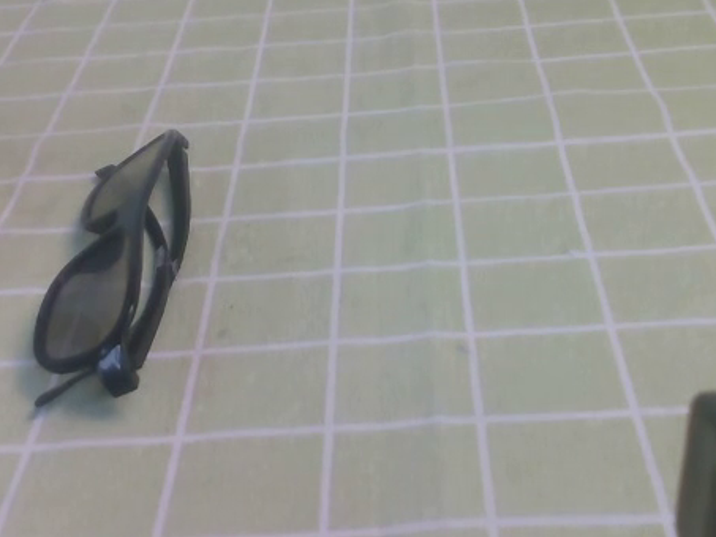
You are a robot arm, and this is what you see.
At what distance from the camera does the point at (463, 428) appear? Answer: 31.0 cm
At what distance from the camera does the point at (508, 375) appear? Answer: 32.6 cm
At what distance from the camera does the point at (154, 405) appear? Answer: 33.0 cm
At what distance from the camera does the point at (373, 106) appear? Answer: 47.6 cm
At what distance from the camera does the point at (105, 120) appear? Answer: 48.8 cm
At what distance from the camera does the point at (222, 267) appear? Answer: 38.5 cm
